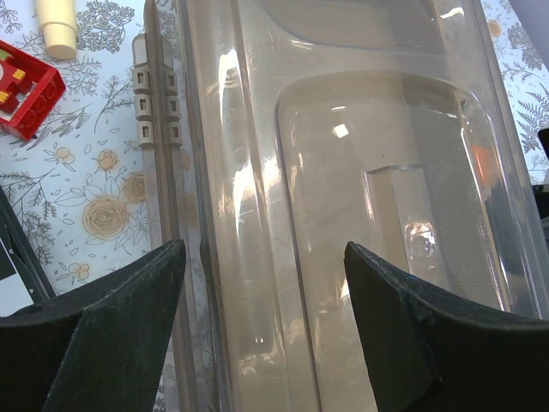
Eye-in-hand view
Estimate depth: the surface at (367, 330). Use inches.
4.5 in from the camera.
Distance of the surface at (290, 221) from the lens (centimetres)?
Close to 14.1 cm.
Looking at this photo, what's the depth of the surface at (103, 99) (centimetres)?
32.9 cm from the camera.
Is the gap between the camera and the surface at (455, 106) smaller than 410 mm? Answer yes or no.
Yes.
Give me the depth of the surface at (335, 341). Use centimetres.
Around 14.3 cm.
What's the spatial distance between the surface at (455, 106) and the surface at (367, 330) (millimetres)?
roughly 136 mm
